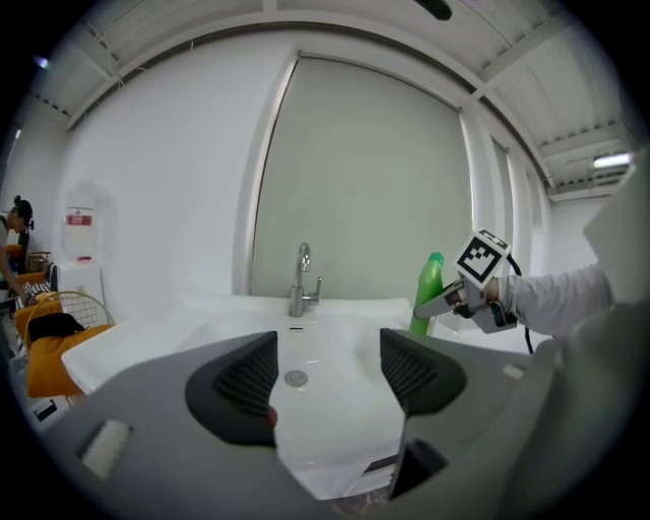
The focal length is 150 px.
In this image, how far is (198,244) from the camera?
19.66 inches

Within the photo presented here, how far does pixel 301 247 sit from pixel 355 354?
16.00 inches

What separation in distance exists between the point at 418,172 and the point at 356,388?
3.747 feet

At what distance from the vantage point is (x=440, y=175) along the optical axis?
2.779ft

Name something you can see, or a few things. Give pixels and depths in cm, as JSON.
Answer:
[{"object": "green bottle", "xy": [430, 294], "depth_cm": 25.0}]

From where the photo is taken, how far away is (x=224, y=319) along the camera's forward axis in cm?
42.2

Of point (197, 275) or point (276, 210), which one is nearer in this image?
point (197, 275)

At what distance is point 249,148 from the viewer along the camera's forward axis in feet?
1.670

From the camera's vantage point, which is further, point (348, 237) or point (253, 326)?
point (348, 237)

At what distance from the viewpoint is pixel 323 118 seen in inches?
27.71

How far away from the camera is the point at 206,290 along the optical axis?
20.15 inches

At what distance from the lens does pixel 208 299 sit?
0.486 m

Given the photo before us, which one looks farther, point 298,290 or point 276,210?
point 276,210

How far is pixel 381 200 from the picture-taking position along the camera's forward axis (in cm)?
78.1

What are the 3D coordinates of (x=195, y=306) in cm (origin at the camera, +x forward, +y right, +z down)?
(45.4, -49.6, 18.3)

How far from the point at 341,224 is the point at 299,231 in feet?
0.697

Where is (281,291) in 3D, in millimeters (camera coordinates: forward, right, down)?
(716, -223, 168)

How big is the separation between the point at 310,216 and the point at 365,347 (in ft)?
1.990
